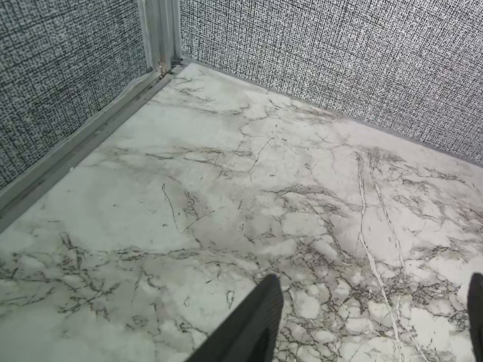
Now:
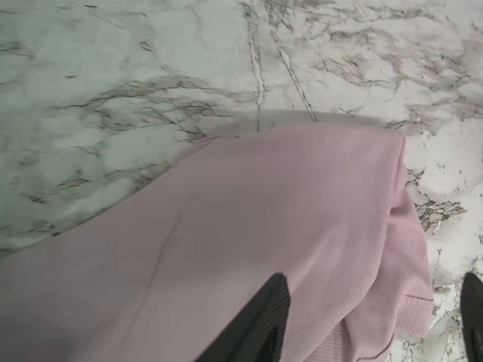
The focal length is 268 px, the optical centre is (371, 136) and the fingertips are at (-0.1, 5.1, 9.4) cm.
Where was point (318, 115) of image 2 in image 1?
[395, 229]
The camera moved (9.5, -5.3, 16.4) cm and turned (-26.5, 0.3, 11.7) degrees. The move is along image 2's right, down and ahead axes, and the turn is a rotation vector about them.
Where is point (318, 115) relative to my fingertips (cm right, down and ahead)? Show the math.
In image 1: (395, 229)
Lens distortion: small
Without the rotation = (395, 229) rotated by (26.5, -0.3, -11.7) degrees = (398, 96)
Shift in x = 398 - 318 = 80 px
Pixels from centre = 398 - 371 = 27 px
Depth = (focal length × move right - pixels from centre × move ahead) / shift = (268 × 9.5 - 27 × 16.4) / 80 = (2546 - 442.8) / 80 = 2103.2 / 80 = 26.3 cm
Right of the camera = (x - centre x) × depth / focal length = (318 - 371) × 26.3 / 268 = -5.2 cm
Down from the camera = (y - centre y) × depth / focal length = (115 - 136) × 26.3 / 268 = -2.1 cm
From the fingertips = (right, down, depth) - fingertips = (-5.2, -2.1, 26.3) - (-0.1, 5.1, 9.4) = (-5.1, -7.2, 16.9) cm
Is that point where the fingertips would close? no
